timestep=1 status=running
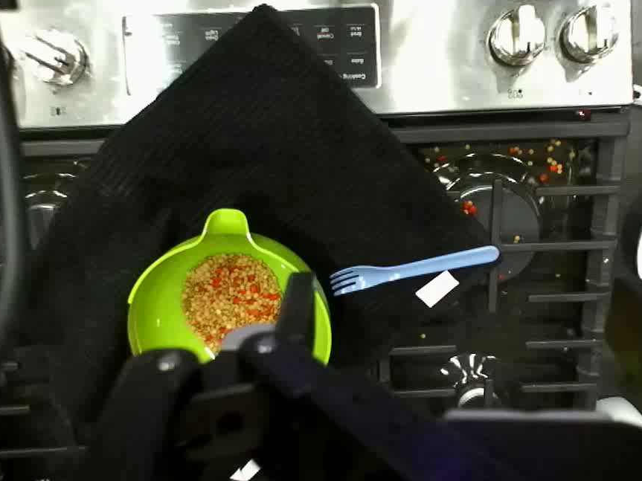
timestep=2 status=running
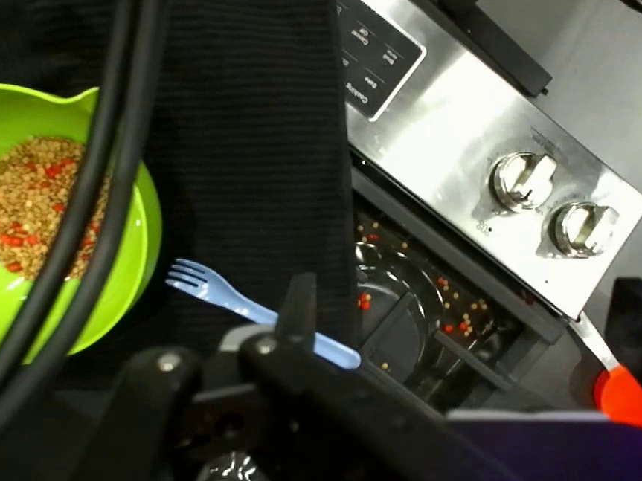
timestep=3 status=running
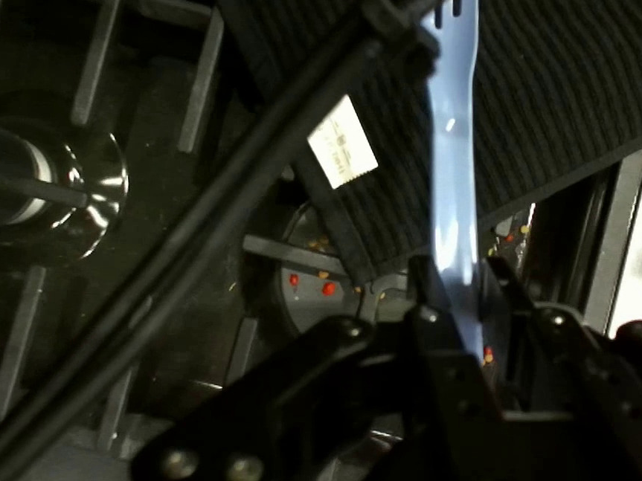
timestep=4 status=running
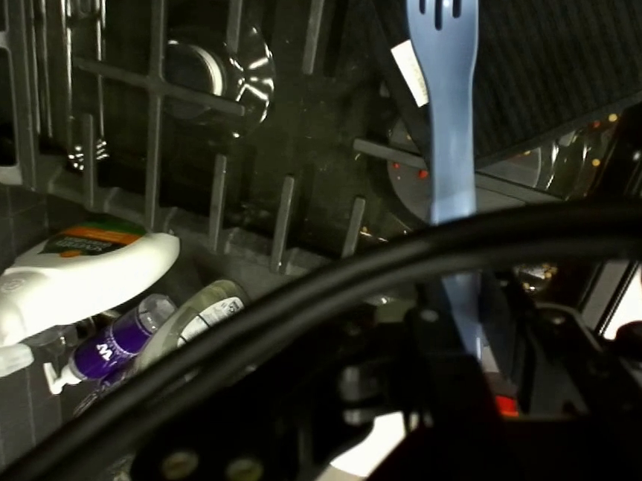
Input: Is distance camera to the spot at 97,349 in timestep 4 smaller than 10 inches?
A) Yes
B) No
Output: B
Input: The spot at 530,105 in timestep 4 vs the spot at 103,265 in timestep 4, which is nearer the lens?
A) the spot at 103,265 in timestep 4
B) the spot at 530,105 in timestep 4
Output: B
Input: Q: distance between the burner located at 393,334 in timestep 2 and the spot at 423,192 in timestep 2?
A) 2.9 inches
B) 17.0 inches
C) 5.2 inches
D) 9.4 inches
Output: C
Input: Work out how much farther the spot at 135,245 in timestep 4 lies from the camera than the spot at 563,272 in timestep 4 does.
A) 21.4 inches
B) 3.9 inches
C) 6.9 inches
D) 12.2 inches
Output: B
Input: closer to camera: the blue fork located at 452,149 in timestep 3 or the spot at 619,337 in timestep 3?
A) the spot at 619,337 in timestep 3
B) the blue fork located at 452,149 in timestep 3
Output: A
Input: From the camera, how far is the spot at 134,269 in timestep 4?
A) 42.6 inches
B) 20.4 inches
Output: B
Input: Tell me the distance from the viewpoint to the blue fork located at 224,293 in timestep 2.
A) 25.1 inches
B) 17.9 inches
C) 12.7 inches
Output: B
